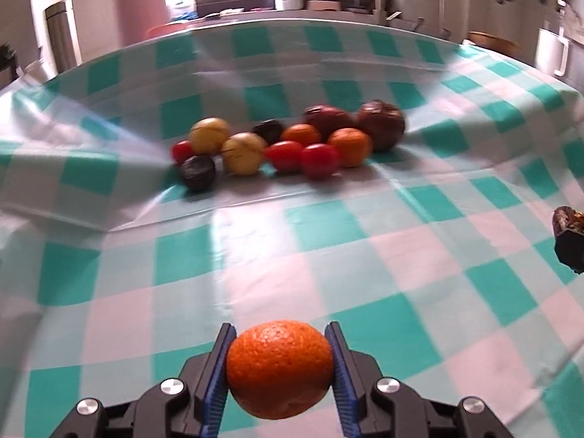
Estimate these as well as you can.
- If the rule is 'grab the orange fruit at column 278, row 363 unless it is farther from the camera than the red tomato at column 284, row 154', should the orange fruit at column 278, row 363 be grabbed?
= yes
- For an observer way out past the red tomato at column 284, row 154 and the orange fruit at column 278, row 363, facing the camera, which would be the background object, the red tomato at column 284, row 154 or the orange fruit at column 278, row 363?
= the orange fruit
